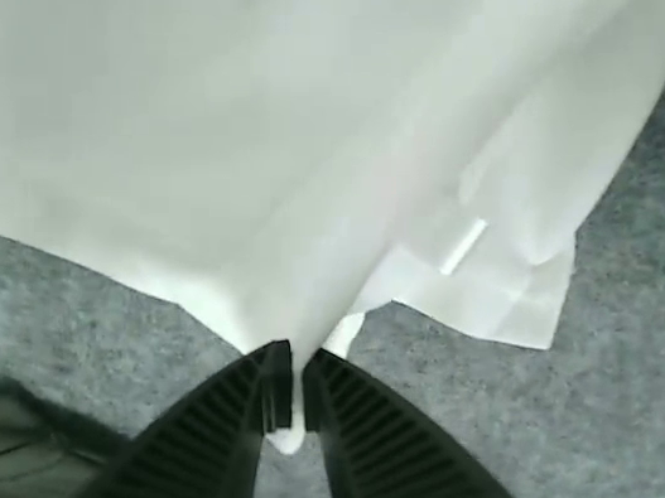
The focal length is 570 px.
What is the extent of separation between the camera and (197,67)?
13.1cm

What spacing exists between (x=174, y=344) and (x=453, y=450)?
9.0cm

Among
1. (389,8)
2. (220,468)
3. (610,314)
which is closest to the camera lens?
(220,468)

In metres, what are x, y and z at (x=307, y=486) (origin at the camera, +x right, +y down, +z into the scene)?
(-0.008, 0.074, 0.178)

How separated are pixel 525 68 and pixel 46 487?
16.5 centimetres

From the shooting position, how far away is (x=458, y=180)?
13.4cm

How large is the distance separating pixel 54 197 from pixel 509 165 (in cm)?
11.0

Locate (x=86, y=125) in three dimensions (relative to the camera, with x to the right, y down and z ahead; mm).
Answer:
(-58, -29, 134)

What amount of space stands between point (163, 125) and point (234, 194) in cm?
2.3

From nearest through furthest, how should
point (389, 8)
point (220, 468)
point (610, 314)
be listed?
point (220, 468), point (389, 8), point (610, 314)

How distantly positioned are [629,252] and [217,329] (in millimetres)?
107

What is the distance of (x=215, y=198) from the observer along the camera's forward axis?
0.135 m

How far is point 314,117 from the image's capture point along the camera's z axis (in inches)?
5.10

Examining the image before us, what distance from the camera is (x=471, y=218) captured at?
0.446 ft

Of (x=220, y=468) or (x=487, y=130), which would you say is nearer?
(x=220, y=468)

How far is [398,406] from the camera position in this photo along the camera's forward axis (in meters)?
0.104

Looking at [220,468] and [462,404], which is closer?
[220,468]

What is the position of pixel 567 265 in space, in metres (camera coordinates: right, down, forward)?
(0.060, 0.004, 0.147)

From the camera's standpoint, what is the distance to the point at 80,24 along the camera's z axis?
12.5 centimetres

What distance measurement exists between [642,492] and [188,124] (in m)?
0.175

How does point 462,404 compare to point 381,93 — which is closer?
point 381,93

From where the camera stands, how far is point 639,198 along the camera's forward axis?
142mm

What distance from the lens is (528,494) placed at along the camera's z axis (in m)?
0.180
